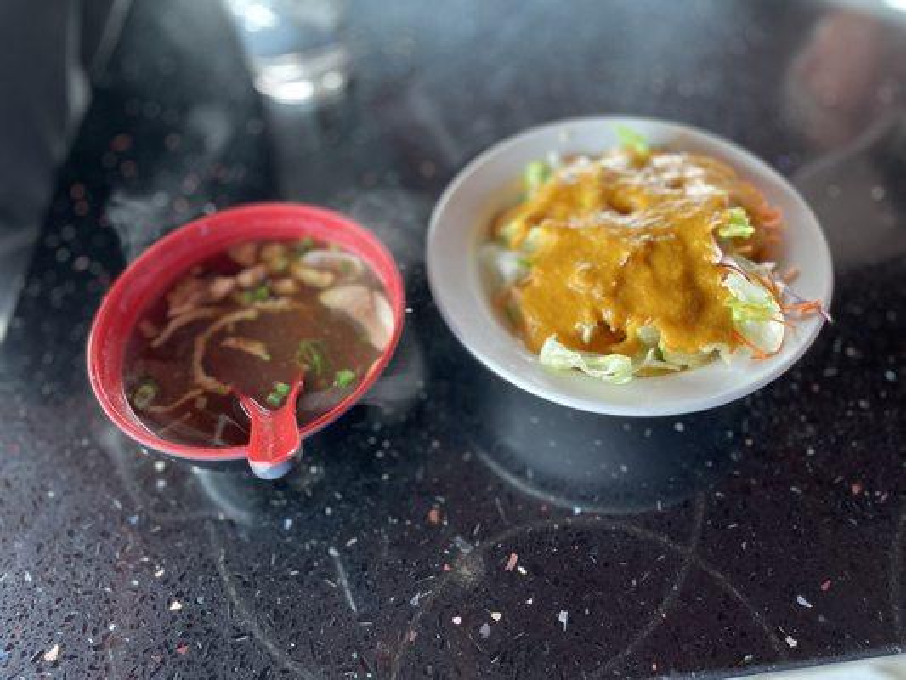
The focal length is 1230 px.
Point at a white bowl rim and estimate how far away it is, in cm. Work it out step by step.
Location: (650, 407)
Edges: (429, 250), (830, 301)
Span in the image = √((830 - 429)² + (301 - 250)²) = 404 px
Actual span ≈ 15.4 cm
Depth = focal length · actual span / span in the image = 1230 · 15.4 / 404 = 46.9 cm
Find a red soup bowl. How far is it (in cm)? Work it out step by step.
Location: (194, 252)
Edges: (92, 385), (371, 235)
Span in the image = √((371 - 92)² + (385 - 235)²) = 317 px
Actual span ≈ 13.1 cm
Depth = focal length · actual span / span in the image = 1230 · 13.1 / 317 = 50.8 cm
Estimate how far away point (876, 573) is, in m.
0.466
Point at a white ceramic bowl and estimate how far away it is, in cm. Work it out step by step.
Location: (577, 388)
Edges: (430, 238), (828, 306)
Span in the image = √((828 - 430)² + (306 - 238)²) = 404 px
Actual span ≈ 16.7 cm
Depth = focal length · actual span / span in the image = 1230 · 16.7 / 404 = 50.8 cm
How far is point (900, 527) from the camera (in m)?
0.477
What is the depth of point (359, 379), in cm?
48.0
